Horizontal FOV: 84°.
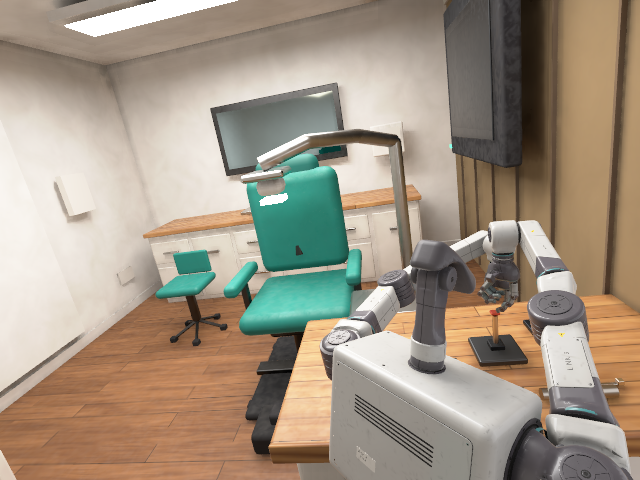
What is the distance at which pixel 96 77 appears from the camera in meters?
4.30

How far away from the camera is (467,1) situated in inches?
85.65

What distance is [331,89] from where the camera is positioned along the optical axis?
413.4cm

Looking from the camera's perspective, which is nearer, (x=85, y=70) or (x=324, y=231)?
(x=324, y=231)

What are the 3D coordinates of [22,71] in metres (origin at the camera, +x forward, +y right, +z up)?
(3.368, -2.833, 1.604)

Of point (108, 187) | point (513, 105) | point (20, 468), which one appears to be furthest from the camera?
point (108, 187)

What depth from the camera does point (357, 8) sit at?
395.1 centimetres

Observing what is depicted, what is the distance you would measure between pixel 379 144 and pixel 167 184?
11.647 feet

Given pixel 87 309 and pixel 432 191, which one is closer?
pixel 87 309

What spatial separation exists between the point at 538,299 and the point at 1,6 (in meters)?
3.88

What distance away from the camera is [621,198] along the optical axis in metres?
1.40

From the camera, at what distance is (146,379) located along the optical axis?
2885 mm

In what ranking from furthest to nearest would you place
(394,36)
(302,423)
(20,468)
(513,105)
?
(394,36), (20,468), (513,105), (302,423)

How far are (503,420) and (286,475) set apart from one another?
1696 mm

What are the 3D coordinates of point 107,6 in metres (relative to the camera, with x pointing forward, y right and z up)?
(2.614, -1.570, 1.726)

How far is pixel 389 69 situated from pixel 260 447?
394.9 centimetres

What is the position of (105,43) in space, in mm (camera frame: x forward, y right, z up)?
(3741, -2268, 2078)

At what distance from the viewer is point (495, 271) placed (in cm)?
108.2

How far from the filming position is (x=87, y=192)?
378.5 cm

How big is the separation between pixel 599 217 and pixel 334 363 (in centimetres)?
149.8

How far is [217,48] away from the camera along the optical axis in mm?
4258

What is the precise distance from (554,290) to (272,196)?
1.71 meters

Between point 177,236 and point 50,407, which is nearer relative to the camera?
point 50,407
